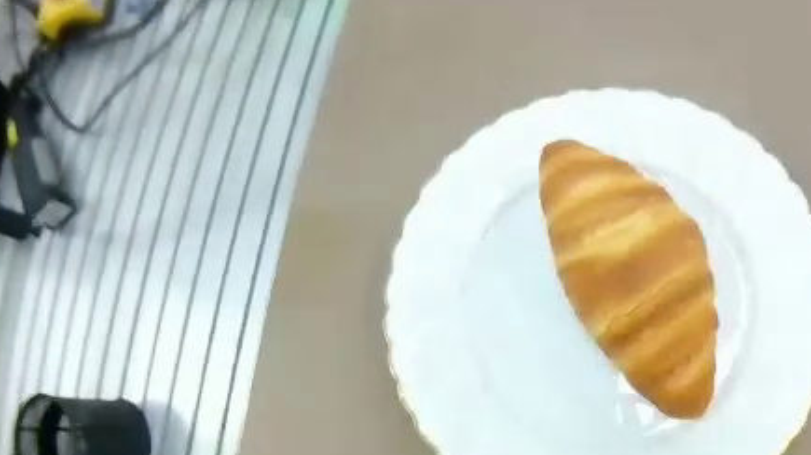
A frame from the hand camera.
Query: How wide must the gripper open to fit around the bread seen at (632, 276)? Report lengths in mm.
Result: 68 mm
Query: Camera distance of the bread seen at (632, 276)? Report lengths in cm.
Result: 28.5 cm
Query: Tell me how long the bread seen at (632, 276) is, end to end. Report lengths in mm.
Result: 126 mm
